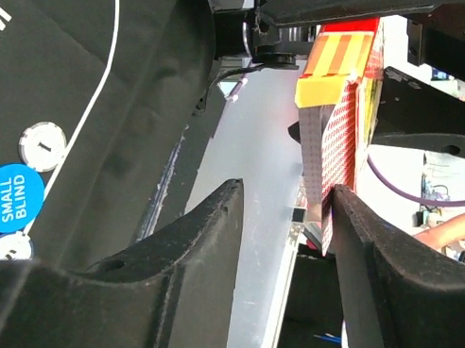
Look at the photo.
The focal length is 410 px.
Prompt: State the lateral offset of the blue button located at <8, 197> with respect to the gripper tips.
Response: From here, 20.3 centimetres to the left.

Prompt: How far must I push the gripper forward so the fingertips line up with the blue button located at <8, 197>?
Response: Roughly 7.2 centimetres.

